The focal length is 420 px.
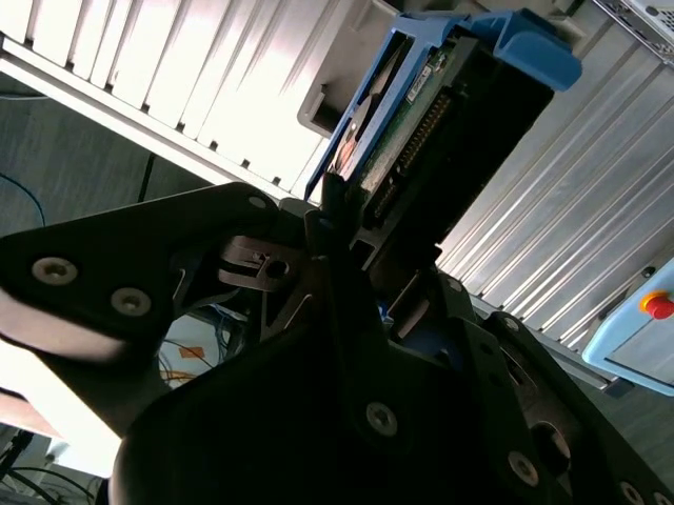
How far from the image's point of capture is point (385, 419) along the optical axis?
0.069 m

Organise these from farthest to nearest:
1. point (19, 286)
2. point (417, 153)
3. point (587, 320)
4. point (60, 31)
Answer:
point (587, 320) → point (60, 31) → point (417, 153) → point (19, 286)

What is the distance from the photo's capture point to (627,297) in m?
0.551

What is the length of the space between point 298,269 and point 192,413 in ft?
0.195

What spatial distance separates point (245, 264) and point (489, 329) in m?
0.073

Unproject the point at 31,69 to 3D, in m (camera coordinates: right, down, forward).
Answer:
(-0.313, -0.185, 0.422)

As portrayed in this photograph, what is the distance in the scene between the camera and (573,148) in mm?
469

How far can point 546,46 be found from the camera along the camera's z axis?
0.100 meters

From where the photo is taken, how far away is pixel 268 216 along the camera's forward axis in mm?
112

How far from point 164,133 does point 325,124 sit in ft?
0.592

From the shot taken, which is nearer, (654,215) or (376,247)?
(376,247)

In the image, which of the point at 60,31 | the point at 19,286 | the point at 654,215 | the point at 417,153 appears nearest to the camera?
the point at 19,286

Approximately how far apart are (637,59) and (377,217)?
45.3 centimetres

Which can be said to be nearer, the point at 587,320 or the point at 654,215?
the point at 654,215

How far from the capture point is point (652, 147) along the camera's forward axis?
47.0cm

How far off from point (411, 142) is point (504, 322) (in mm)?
60

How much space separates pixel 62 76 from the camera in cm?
42.4

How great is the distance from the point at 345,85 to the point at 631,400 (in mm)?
2312

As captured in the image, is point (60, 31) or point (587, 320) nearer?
point (60, 31)

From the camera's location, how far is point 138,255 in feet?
0.269

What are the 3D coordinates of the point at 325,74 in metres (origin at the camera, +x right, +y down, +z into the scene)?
(-0.010, -0.179, 0.423)

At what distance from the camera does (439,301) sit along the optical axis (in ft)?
0.393

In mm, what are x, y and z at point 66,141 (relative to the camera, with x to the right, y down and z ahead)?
(-845, -341, 1294)
